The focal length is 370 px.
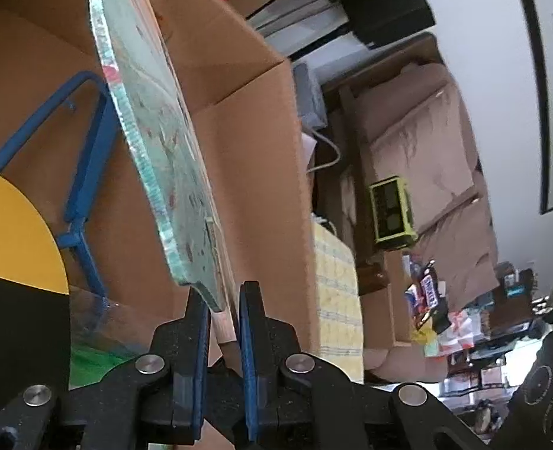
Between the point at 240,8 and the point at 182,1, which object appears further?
the point at 240,8

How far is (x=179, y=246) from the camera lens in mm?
71

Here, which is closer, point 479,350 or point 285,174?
point 285,174

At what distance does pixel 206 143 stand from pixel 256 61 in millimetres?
80

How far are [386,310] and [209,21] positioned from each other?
95.4cm

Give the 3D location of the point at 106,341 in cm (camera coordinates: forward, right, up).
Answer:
(17.3, -8.8, -6.4)

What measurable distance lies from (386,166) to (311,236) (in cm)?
91.9

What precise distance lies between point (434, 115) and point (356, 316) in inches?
30.35

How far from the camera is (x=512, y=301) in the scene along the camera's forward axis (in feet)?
8.807

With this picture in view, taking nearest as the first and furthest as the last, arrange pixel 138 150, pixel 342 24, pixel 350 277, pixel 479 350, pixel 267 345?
pixel 138 150 < pixel 267 345 < pixel 350 277 < pixel 342 24 < pixel 479 350

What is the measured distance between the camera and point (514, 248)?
2.437 m

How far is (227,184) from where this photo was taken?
25.9cm

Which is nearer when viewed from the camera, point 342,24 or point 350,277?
point 350,277

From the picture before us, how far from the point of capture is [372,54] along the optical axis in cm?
111.5

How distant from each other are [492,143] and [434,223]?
0.474 m

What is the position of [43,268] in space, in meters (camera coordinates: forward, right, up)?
(0.145, -0.107, -0.022)

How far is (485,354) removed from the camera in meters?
3.340

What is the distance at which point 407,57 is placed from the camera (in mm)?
1073

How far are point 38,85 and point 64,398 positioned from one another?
0.716 feet

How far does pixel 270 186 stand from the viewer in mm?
233

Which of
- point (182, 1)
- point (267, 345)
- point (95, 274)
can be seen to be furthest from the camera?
point (182, 1)

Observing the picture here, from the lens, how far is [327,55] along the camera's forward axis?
44.67 inches

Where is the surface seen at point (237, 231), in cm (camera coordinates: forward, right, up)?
(23.6, -2.5, -0.4)
